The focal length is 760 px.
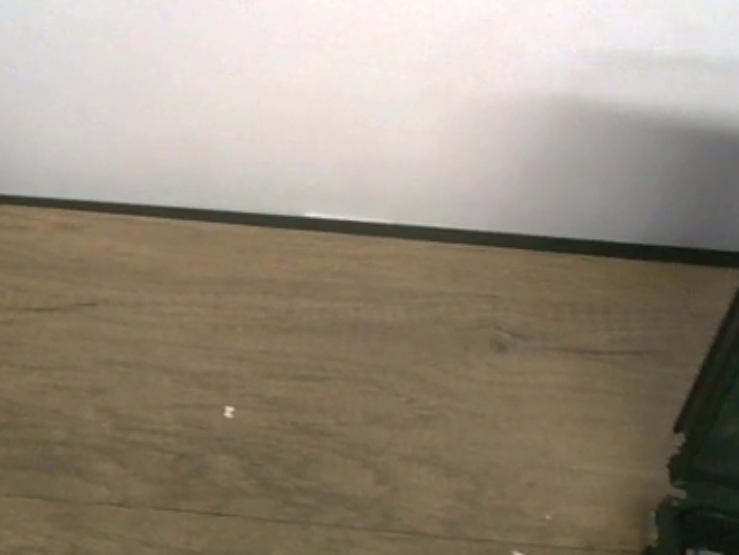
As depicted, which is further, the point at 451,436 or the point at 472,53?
the point at 472,53

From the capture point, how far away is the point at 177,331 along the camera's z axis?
475 mm

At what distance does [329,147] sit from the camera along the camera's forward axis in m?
0.55

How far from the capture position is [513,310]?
1.692ft

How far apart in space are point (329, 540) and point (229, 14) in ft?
1.05

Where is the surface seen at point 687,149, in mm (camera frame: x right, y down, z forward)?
(212, -85, 543)

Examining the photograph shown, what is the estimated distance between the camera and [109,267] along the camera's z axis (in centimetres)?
50.8

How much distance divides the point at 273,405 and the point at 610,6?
0.31m

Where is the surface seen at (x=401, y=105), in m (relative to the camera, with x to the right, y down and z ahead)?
(0.020, -0.114, 0.522)

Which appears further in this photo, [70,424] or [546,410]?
[546,410]

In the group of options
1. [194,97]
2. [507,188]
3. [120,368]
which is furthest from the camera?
[507,188]

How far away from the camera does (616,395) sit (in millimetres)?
474

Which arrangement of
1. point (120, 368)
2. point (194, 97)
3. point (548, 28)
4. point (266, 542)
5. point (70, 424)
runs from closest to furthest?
1. point (266, 542)
2. point (70, 424)
3. point (120, 368)
4. point (548, 28)
5. point (194, 97)

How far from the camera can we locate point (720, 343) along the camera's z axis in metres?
0.37

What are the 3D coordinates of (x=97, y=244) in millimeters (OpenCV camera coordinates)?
(-193, -24, 523)

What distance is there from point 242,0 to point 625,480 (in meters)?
0.36

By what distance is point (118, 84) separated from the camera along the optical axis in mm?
512

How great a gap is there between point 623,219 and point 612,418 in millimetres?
181

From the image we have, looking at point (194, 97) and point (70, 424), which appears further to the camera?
point (194, 97)

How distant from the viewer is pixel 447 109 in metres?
0.52

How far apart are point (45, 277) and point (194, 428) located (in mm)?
165

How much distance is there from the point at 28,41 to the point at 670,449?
0.48 m

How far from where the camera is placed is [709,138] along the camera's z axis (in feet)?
1.76
